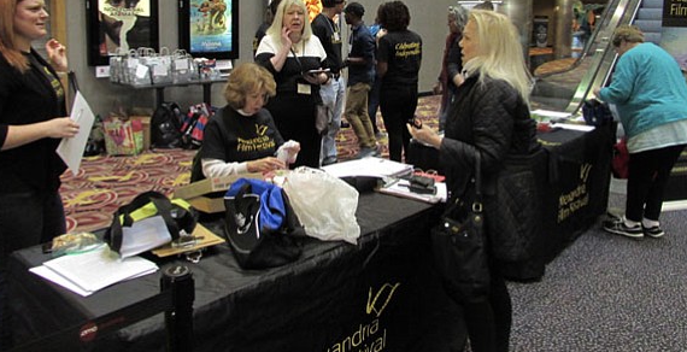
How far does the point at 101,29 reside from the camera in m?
7.25

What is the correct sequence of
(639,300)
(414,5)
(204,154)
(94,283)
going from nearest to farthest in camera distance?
(94,283), (204,154), (639,300), (414,5)

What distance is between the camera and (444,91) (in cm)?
757

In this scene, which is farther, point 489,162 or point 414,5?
point 414,5

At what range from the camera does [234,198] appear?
6.95 ft

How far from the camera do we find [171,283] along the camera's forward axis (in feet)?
5.05

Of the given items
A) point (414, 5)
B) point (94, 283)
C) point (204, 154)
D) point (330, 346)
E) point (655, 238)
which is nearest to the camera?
point (94, 283)

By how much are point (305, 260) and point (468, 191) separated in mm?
742

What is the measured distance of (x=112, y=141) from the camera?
276 inches

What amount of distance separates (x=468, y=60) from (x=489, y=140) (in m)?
0.34

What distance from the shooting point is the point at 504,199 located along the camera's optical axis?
2568 mm

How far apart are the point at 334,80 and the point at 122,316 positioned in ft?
15.0

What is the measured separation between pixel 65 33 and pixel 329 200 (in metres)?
5.64

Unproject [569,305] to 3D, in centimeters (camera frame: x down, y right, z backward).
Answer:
(67, 117, -368)

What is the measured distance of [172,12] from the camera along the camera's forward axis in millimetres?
7903

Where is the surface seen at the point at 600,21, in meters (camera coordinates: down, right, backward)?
(-1.73, 2.87, -7.92)

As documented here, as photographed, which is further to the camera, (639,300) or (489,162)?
(639,300)

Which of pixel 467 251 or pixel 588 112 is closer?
pixel 467 251

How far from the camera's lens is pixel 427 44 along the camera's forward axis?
1223cm

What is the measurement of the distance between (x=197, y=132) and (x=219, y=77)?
2.56 feet

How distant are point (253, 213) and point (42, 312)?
0.63 m

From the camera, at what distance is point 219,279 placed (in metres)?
1.91

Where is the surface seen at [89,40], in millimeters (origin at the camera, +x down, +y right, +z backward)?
(-1396, -2613, -7192)
